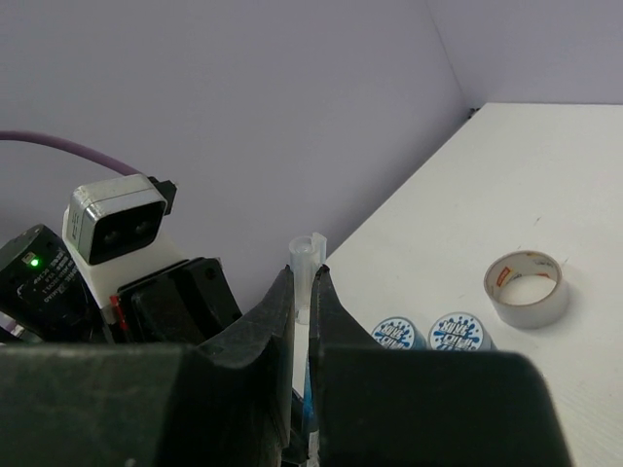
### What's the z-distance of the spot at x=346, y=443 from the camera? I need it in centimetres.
Approximately 2.9 cm.

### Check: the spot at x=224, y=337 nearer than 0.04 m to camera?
no

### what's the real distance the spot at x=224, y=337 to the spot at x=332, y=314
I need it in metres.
I'd say 0.028 m.

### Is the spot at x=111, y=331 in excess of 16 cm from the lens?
yes

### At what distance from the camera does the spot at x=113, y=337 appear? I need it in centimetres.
Around 20.6 cm.

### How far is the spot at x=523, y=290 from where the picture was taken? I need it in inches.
Close to 19.1 in.

